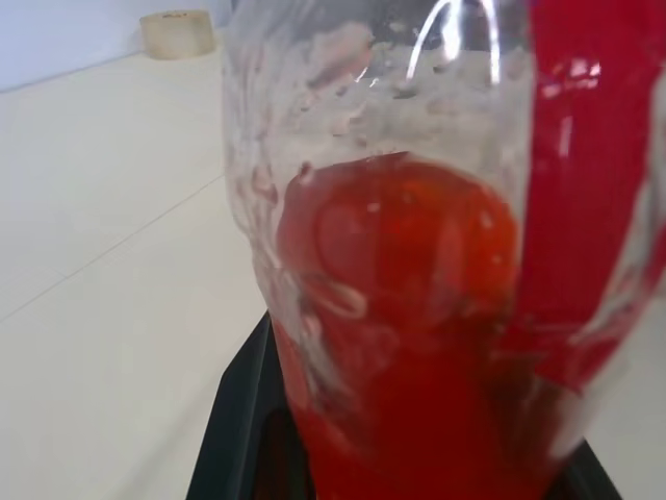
farther from camera: pixel [235, 376] or pixel [158, 247]?
pixel [158, 247]

Determine whether pixel [170, 221] is positioned at a distance of less than 20 centimeters from the camera. True or false?
false

Work out which of pixel [239, 395] and pixel [113, 257] is closer to the camera.
pixel [239, 395]

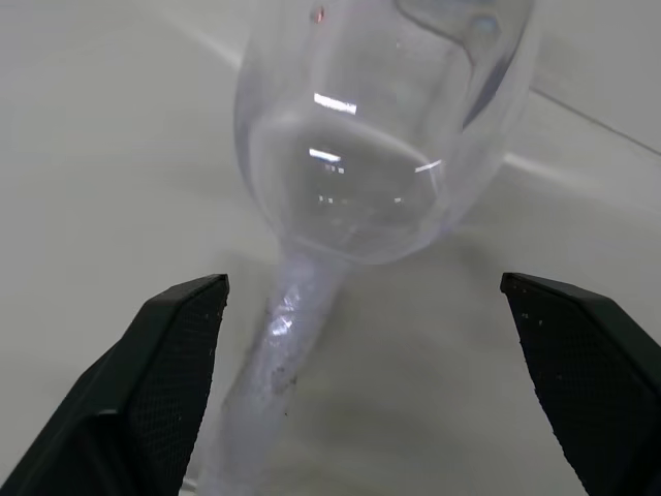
farther from camera: pixel [605, 311] or pixel [224, 298]?
pixel [224, 298]

Determine whether pixel [301, 258] is positioned at a distance of less than 25 centimeters from the camera. True or false?
true

